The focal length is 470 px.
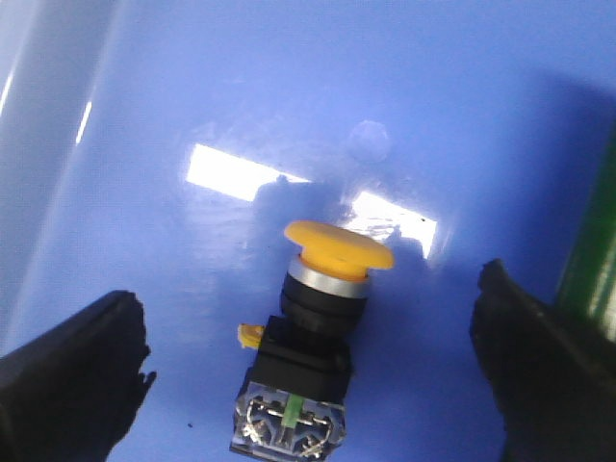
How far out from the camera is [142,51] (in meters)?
0.183

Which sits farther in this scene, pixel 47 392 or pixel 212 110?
pixel 212 110

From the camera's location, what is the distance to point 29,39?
0.519 ft

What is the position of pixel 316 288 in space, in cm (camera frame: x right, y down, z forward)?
(0.2, 2.6, 15.3)

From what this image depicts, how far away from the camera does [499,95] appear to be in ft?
0.588

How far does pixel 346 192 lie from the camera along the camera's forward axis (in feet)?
0.594

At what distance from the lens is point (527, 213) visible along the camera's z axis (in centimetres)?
17.8

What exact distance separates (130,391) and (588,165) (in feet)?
0.558

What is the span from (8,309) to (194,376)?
0.074 metres

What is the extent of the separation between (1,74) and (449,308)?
17.6cm

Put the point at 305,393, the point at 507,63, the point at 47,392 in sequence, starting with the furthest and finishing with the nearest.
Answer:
the point at 507,63
the point at 305,393
the point at 47,392

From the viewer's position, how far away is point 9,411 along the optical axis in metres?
0.065

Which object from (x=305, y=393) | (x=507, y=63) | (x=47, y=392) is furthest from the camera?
(x=507, y=63)

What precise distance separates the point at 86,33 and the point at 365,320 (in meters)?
0.149

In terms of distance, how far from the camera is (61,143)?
0.179 meters

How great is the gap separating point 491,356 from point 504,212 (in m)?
0.087

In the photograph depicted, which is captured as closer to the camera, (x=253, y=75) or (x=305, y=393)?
(x=305, y=393)

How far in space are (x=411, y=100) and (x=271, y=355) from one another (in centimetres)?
10.6

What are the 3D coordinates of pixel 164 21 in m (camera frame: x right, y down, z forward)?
(-0.056, -0.072, 0.183)

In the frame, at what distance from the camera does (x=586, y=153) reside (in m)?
0.177

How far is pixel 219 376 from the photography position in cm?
18.2

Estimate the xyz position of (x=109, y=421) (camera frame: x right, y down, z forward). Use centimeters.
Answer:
(-3.8, 4.1, 9.1)

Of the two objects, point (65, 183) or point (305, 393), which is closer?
point (305, 393)
